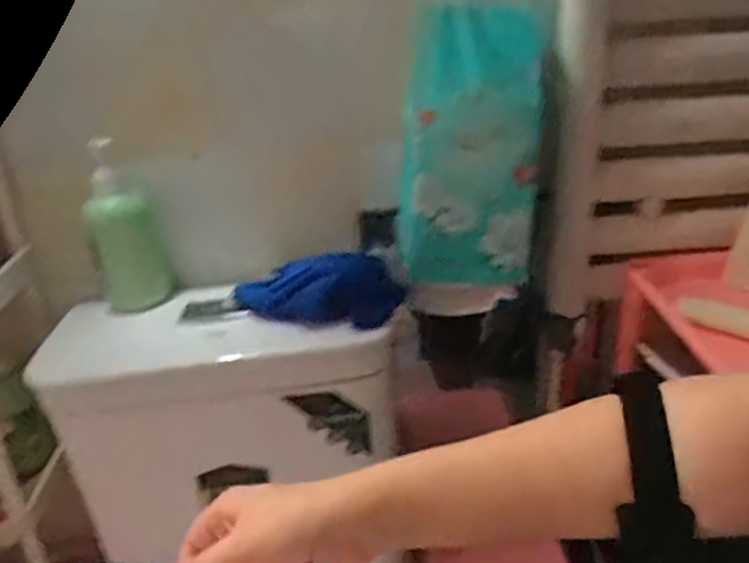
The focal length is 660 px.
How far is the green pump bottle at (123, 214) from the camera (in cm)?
77.9
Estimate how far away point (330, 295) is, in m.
0.677
